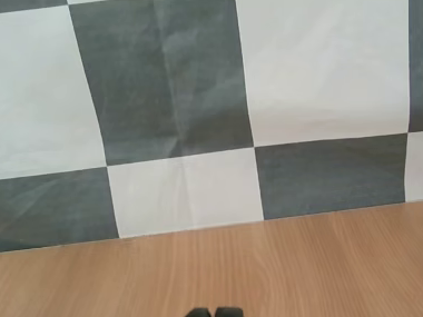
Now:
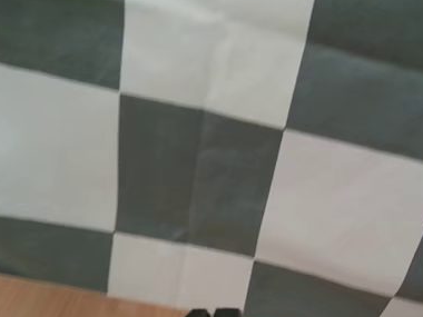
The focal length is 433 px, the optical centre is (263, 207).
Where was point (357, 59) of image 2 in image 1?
out of view
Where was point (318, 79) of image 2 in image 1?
out of view
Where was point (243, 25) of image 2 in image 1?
out of view
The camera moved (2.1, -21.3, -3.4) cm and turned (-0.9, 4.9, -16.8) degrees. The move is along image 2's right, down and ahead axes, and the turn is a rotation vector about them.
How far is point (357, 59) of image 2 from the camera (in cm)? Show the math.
In image 1: out of view, so can't triangulate
Depth ≈ 35.3 cm
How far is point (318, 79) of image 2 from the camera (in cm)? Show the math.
In image 1: out of view, so can't triangulate
Depth ≈ 35.9 cm
